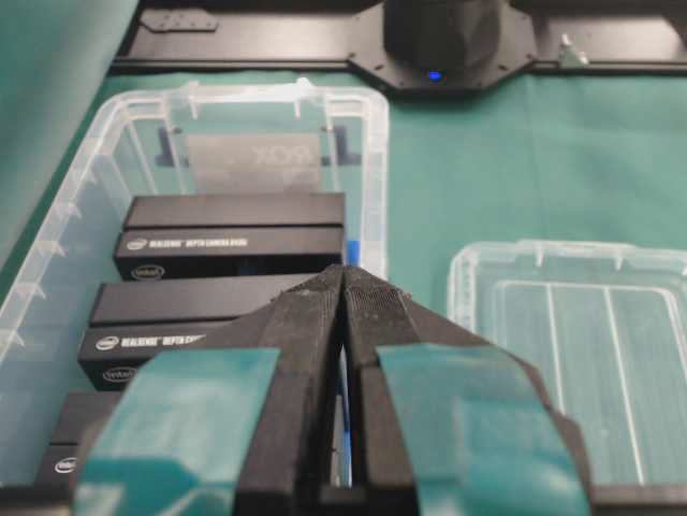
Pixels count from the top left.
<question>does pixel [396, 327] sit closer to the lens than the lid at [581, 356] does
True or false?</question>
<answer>true</answer>
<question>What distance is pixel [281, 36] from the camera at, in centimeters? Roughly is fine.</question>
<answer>80 cm</answer>
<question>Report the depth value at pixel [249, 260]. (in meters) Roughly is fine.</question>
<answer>0.42 m</answer>
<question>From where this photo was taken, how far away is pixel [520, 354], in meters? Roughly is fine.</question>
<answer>0.48 m</answer>
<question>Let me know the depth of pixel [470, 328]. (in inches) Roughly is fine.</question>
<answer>19 in</answer>
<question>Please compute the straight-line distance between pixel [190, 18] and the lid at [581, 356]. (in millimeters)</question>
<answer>620 mm</answer>
